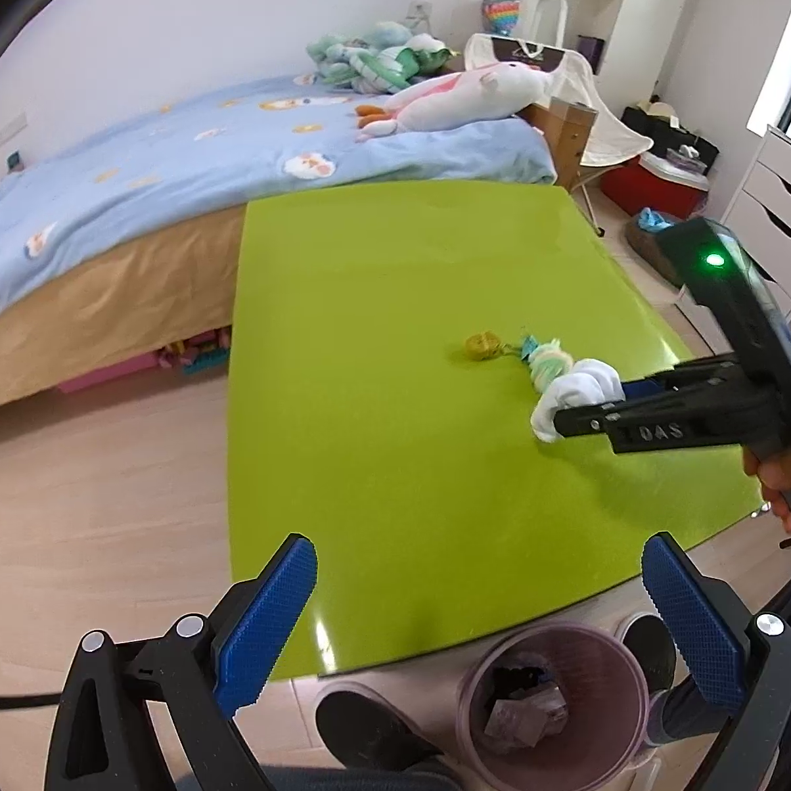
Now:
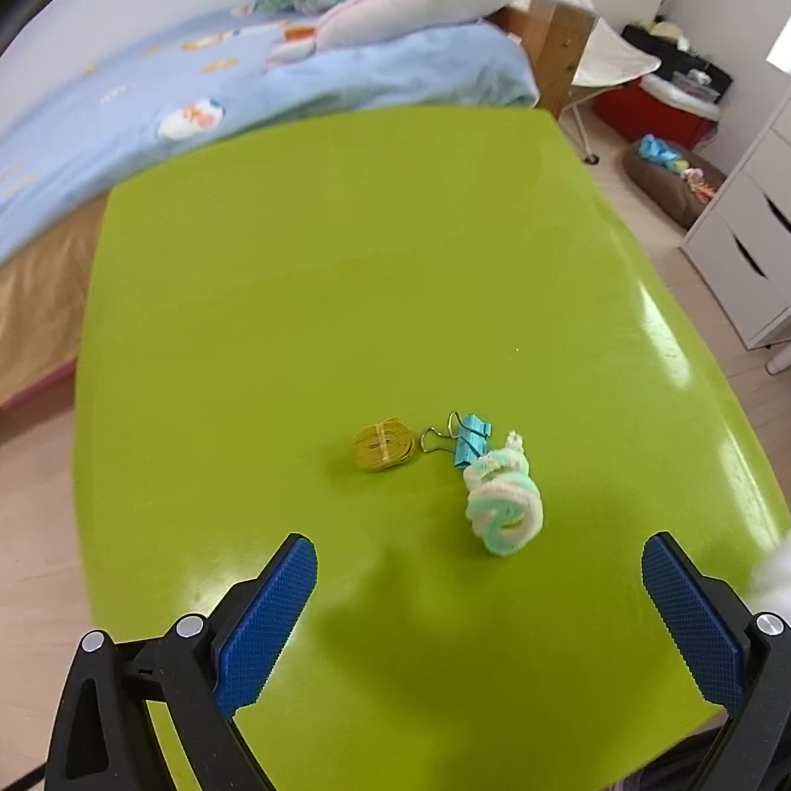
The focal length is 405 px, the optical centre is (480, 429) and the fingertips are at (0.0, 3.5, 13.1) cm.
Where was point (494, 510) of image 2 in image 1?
[547, 368]
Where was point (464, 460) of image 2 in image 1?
[527, 354]
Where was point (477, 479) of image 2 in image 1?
[535, 357]
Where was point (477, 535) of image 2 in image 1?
[538, 388]
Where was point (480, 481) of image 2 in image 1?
[537, 357]
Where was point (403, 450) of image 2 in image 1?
[495, 346]
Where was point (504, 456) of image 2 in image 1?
[549, 346]
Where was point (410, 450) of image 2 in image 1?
[498, 348]
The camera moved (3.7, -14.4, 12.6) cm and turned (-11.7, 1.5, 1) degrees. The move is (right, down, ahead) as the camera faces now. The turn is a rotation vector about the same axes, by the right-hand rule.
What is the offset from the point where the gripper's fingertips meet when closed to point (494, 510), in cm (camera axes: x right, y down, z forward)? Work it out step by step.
Same point in image 1: (547, 368)
Lens distortion: small
With the camera's turn undone = (547, 368) rotated by (11.7, -1.5, -1) degrees = (538, 279)
Disparity in y = 279 - 510 = -231 px
Pixels from centre = 279 - 429 = -150 px
Depth = (focal length * move down - pixels from centre * move ahead) / disparity = (405 * (-14.4) - (-150) * 12.6) / (-231) = (-5832 - (-1890)) / (-231) = -3942 / (-231) = 17.1 cm
Right of the camera = (x - centre x) * depth / focal length = (494 - 480) * 17.1 / 405 = 0.6 cm
Down from the camera = (y - centre y) * depth / focal length = (510 - 429) * 17.1 / 405 = 3.4 cm
From the fingertips = (right, down, depth) - fingertips = (0.6, 3.4, 17.1) - (0.0, 3.5, 13.1) = (0.6, -0.1, 4.0) cm
Between the fingers? no
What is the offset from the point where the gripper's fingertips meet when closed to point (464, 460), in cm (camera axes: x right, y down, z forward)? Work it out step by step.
Same point in image 1: (527, 354)
Lens distortion: small
With the camera's turn undone = (527, 354) rotated by (11.7, -1.5, -1) degrees = (517, 263)
Disparity in y = 263 - 460 = -197 px
Pixels from centre = 263 - 429 = -166 px
Depth = (focal length * move down - pixels from centre * move ahead) / disparity = (405 * (-14.4) - (-166) * 12.6) / (-197) = (-5832 - (-2091.6)) / (-197) = -3740.4 / (-197) = 19.0 cm
Right of the camera = (x - centre x) * depth / focal length = (464 - 480) * 19.0 / 405 = -0.8 cm
Down from the camera = (y - centre y) * depth / focal length = (460 - 429) * 19.0 / 405 = 1.5 cm
From the fingertips = (right, down, depth) - fingertips = (-0.8, 1.5, 19.0) - (0.0, 3.5, 13.1) = (-0.8, -2.0, 5.9) cm
Between the fingers? no
